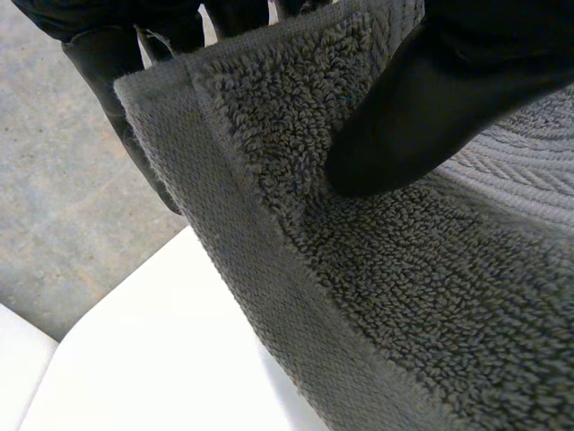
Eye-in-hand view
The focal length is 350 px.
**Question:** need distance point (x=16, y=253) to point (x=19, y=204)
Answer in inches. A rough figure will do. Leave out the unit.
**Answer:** 3

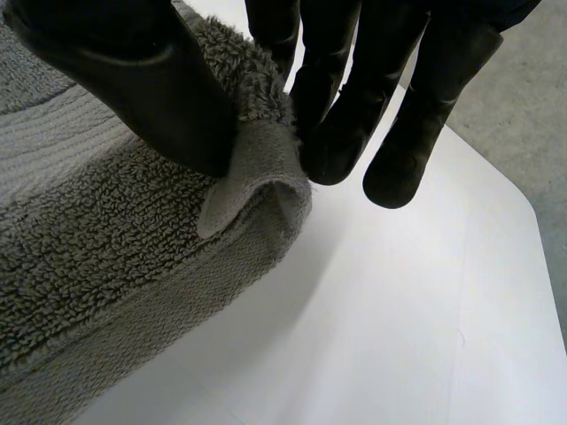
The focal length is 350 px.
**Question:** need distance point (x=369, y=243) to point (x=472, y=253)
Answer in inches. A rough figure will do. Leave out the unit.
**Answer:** 6

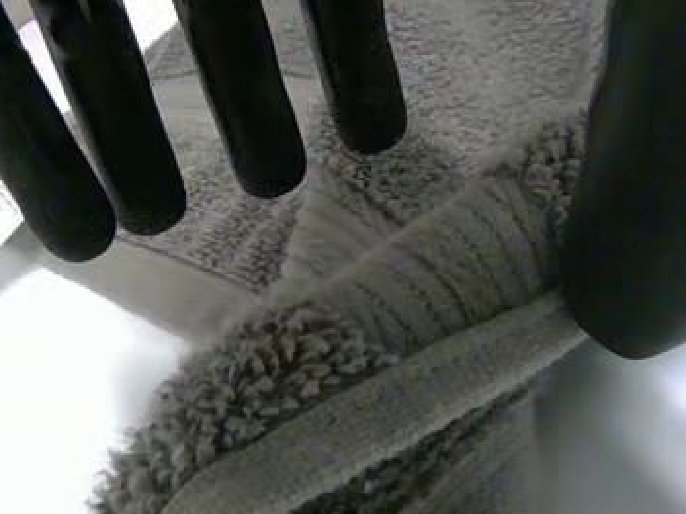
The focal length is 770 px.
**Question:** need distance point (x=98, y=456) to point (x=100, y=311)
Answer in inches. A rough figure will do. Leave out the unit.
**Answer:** 2

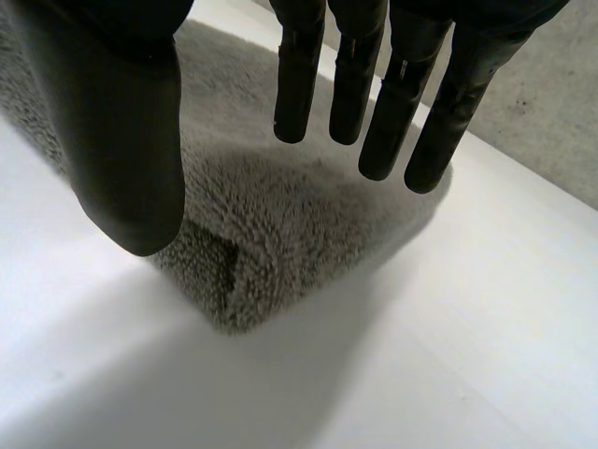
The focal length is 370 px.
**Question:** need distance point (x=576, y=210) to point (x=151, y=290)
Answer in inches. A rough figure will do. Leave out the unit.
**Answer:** 22

